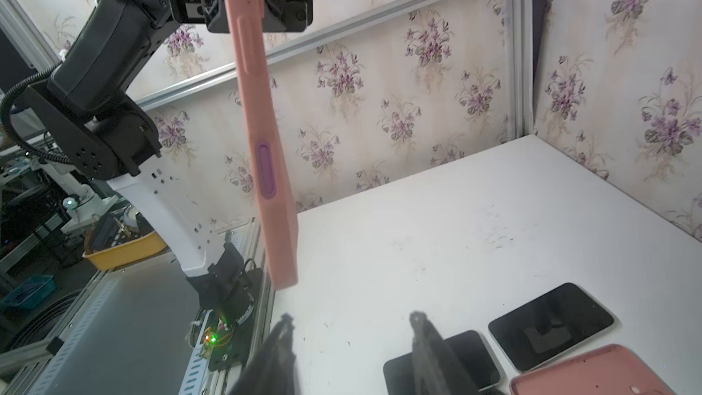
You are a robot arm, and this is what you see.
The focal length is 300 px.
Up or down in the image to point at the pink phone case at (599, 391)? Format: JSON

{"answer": "down"}

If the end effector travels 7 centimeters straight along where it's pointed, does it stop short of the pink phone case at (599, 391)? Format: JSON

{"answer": true}

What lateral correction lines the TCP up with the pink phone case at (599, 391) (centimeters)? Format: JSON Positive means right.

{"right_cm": 29.3}

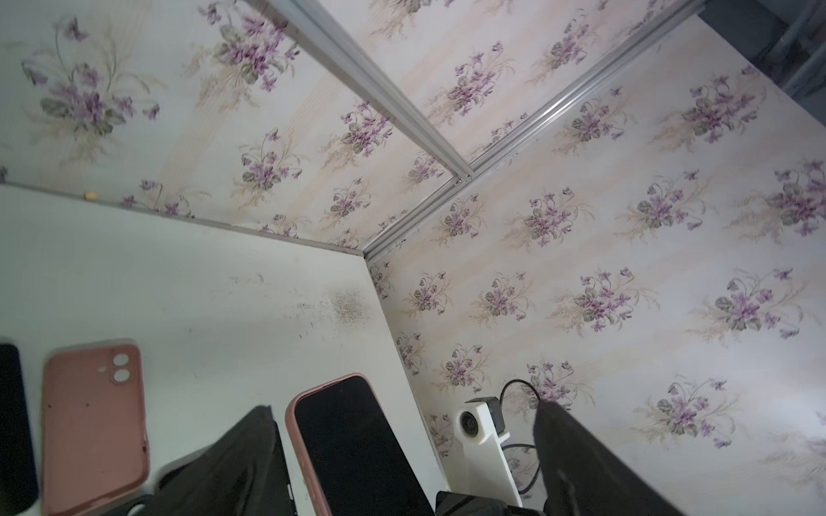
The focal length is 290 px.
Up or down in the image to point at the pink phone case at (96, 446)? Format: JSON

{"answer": "down"}

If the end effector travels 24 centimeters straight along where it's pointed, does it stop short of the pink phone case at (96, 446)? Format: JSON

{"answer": false}

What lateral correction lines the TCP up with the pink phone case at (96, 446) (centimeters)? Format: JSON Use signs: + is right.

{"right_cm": -32.4}

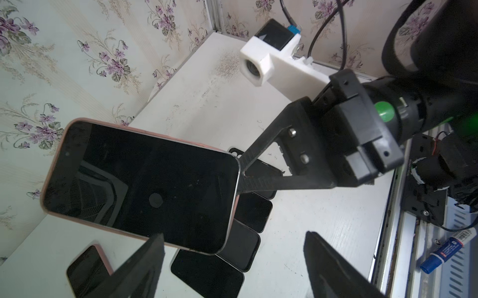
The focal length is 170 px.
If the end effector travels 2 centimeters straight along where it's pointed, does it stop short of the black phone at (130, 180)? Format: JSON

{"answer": true}

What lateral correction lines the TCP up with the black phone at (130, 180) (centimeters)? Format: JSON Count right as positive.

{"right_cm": -8.2}

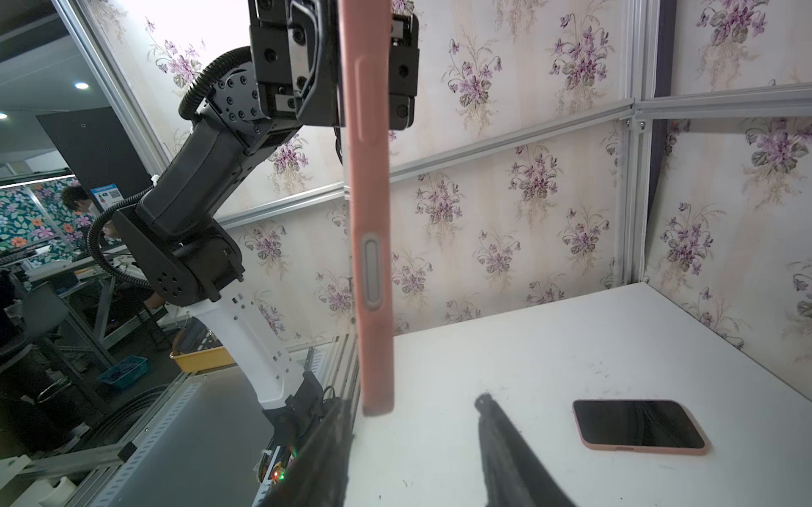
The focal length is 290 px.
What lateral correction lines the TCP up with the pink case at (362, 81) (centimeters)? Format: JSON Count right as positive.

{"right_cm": -1.2}

